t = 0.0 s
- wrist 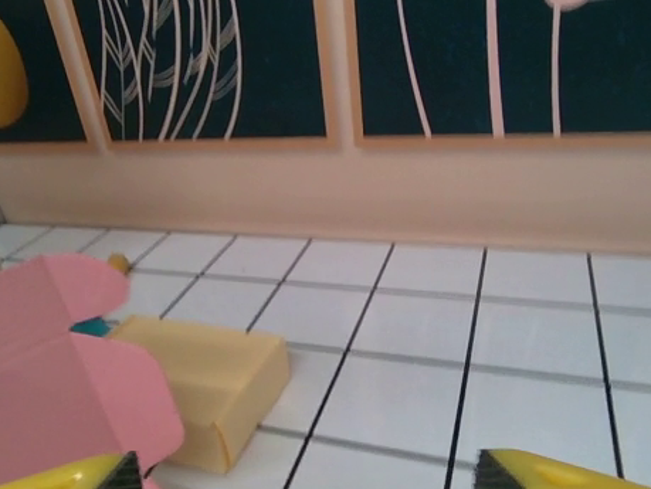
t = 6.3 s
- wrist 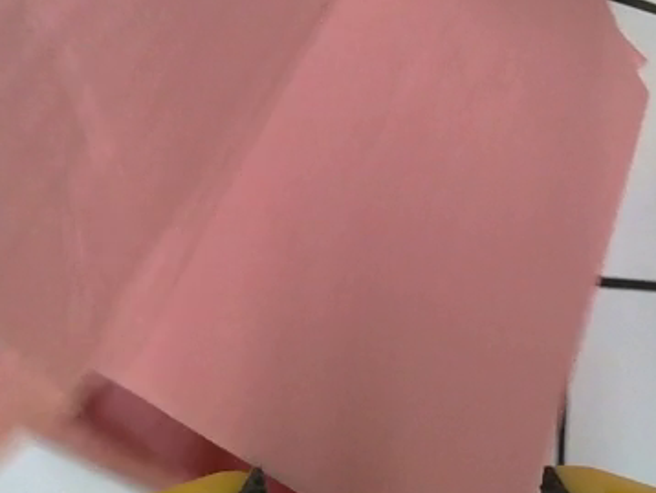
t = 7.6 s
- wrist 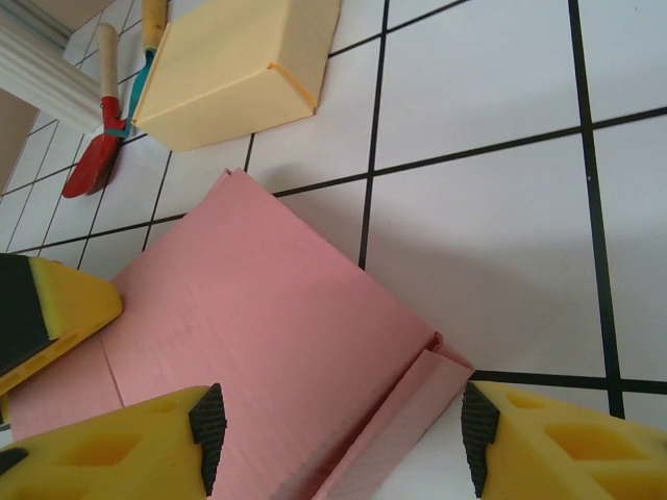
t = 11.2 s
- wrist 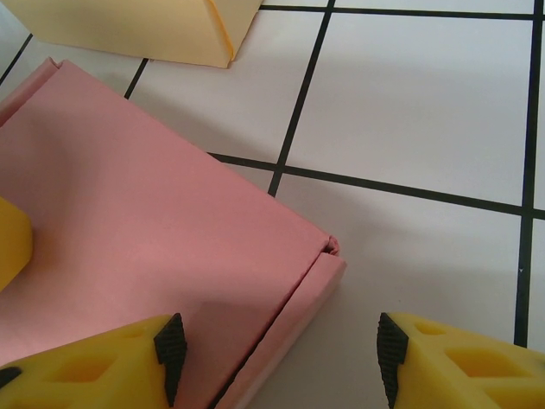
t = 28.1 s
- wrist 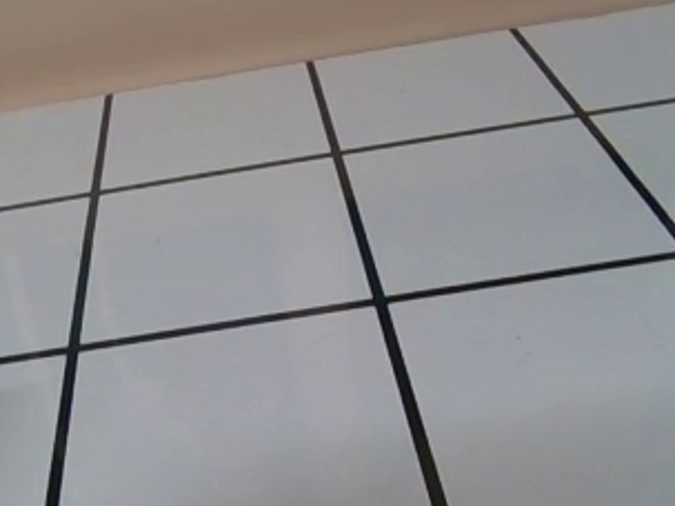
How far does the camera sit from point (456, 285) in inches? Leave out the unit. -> 11.3
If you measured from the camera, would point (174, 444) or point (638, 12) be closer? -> point (174, 444)
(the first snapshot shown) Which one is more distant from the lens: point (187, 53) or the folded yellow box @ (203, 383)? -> point (187, 53)
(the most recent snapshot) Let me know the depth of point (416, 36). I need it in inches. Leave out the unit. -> 19.0
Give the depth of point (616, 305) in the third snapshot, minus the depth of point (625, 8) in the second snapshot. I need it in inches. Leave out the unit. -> -4.1
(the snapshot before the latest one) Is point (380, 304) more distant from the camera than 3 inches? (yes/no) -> Yes
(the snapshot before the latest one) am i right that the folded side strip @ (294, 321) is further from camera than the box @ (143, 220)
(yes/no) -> No
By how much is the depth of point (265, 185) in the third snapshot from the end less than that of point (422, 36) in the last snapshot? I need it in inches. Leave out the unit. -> 8.6
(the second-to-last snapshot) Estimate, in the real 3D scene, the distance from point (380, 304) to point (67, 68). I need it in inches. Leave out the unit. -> 6.5
